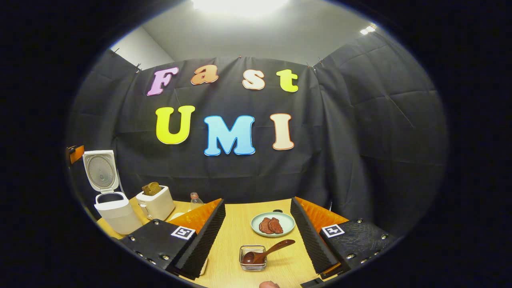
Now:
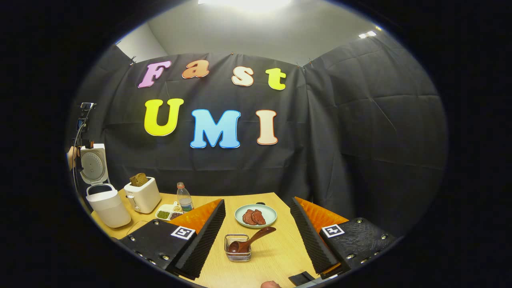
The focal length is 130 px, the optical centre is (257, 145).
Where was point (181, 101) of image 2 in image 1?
[192, 107]
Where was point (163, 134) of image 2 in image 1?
[176, 142]
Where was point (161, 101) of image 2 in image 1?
[171, 109]
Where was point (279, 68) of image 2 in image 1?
[289, 69]
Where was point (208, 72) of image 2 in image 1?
[217, 77]
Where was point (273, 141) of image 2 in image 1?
[290, 145]
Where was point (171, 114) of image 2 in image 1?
[183, 121]
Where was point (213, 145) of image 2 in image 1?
[227, 151]
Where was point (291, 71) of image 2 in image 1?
[302, 72]
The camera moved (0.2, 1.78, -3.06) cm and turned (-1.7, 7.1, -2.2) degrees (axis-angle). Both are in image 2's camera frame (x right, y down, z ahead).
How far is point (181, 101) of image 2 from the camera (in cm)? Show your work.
In image 1: (192, 107)
Lens distortion: too large to triangulate
Depth ≈ 76.5 cm
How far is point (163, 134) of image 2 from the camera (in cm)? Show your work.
In image 1: (176, 142)
Lens distortion: too large to triangulate
Depth ≈ 72.6 cm
